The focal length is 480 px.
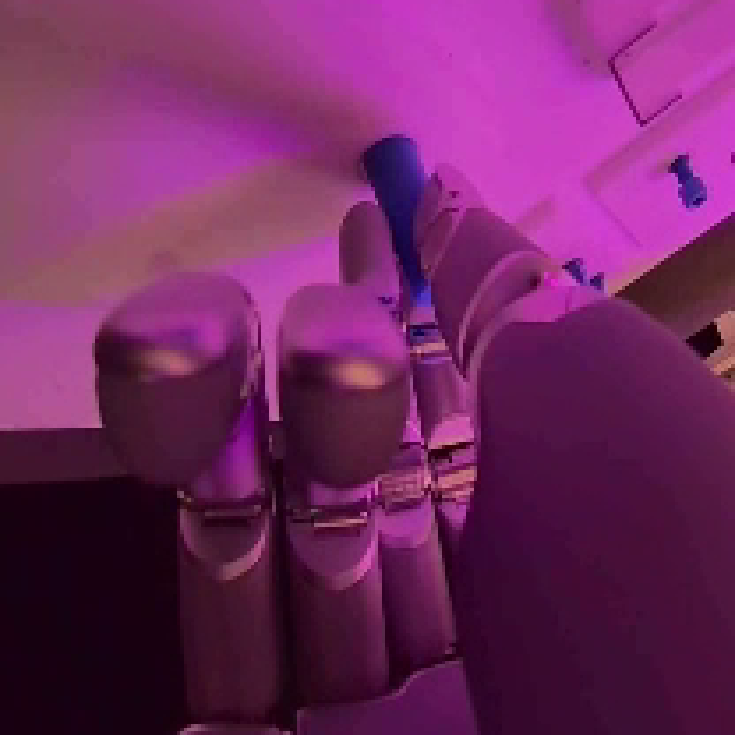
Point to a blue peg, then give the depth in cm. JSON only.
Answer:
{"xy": [397, 199], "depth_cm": 12.8}

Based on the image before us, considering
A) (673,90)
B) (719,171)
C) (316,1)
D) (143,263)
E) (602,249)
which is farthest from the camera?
(602,249)

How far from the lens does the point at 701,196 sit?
17.1cm

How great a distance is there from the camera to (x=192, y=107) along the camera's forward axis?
0.378ft

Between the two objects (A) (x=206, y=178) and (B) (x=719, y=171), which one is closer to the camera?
(A) (x=206, y=178)

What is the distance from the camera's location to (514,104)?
14.4 cm

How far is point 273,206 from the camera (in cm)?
15.5

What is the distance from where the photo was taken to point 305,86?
12.1 cm

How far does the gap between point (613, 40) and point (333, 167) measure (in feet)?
0.292

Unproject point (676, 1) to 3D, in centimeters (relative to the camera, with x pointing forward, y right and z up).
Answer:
(9.6, 7.8, 8.3)

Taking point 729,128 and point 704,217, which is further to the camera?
point 704,217

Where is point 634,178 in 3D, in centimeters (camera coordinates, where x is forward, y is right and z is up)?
(18.7, 11.8, 7.2)

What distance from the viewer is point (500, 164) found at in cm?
16.9

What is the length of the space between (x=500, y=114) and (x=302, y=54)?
0.230 feet

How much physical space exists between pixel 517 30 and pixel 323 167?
6.7cm

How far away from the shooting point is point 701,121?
158 mm

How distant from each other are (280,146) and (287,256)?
0.047 meters

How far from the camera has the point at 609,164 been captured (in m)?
0.180
